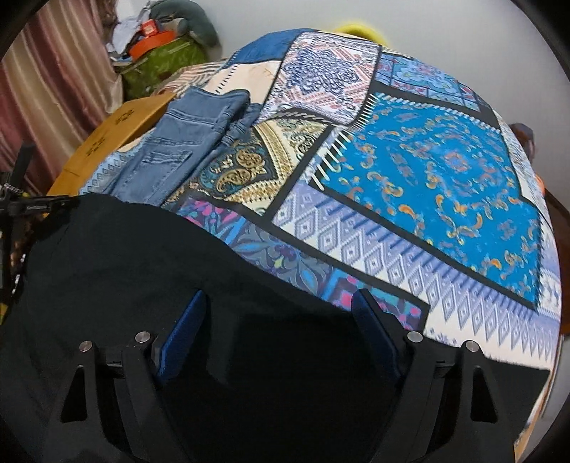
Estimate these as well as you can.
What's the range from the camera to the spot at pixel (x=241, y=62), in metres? roughly 0.367 m
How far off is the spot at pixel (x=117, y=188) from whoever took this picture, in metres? roughly 0.272 m
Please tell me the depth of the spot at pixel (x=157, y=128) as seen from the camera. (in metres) roughly 0.314 m
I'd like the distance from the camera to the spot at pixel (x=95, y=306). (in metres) roughly 0.098 m
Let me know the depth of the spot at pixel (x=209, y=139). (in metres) roughly 0.244 m
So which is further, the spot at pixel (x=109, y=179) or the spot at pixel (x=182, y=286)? the spot at pixel (x=109, y=179)
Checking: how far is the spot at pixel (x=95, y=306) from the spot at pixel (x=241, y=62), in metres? roughly 0.507 m
